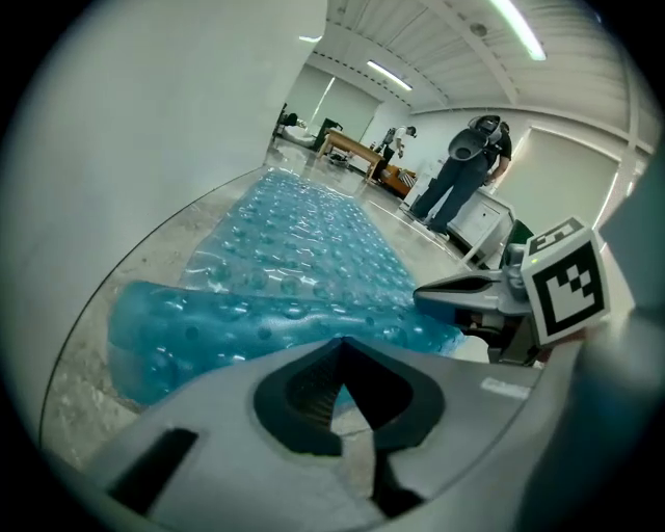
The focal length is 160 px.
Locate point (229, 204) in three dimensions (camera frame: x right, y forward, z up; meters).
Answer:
(-0.218, 0.251, 0.123)

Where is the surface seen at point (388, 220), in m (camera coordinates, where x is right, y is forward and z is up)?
(0.225, 0.750, 0.238)

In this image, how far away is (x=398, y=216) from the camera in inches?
40.88

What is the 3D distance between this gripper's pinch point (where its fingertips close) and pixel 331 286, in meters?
0.118

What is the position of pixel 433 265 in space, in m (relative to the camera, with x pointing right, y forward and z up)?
(0.351, 0.560, 0.011)

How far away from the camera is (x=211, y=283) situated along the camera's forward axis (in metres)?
0.138

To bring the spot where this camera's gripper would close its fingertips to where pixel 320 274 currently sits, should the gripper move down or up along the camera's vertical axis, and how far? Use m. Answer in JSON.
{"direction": "up", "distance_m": 0.044}

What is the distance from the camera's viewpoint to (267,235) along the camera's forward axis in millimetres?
241

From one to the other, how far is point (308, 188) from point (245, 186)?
253mm

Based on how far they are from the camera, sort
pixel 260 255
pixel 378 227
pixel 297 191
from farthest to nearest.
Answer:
pixel 378 227 → pixel 297 191 → pixel 260 255

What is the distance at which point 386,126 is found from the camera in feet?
12.410

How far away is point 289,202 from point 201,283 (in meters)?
0.306

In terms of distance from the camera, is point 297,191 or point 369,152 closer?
point 297,191

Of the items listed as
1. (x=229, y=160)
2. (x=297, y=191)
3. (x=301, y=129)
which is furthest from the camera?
(x=301, y=129)

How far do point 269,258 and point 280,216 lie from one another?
0.134m

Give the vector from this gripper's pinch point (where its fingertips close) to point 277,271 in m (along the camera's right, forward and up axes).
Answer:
(-0.092, 0.086, 0.049)

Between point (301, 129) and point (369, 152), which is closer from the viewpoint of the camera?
point (369, 152)

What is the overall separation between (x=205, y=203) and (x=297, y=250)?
20.0 cm

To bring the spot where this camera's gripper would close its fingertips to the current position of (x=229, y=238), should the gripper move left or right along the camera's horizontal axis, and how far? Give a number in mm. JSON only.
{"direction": "left", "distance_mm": 171}

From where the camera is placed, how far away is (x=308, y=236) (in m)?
0.293

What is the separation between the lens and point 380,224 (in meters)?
0.613

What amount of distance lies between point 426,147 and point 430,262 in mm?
4162

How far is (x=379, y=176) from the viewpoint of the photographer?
3439 mm

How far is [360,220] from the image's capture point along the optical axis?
20.18 inches

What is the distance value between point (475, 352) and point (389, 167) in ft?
13.389

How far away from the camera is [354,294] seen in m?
0.232
